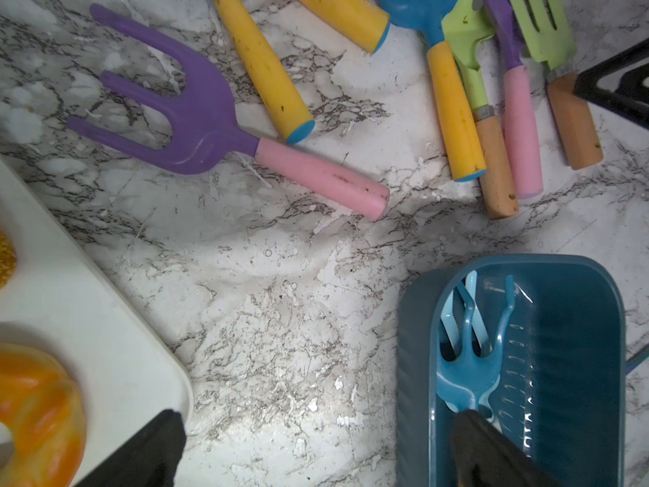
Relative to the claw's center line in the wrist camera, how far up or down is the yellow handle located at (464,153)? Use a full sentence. In the wrist view, the vertical jog that puts the tool tip in line with the yellow handle located at (464,153) is 5.6 centimeters up.
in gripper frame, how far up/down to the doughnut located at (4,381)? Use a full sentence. The up/down move of the end effector in its own frame that lines it up with the doughnut located at (4,381) is 3.7 centimeters down.
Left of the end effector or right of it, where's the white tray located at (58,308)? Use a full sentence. To bring the tool in line with the white tray, nudge it left.
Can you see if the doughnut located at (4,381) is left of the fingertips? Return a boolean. true
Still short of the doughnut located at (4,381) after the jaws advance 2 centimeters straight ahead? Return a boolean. true
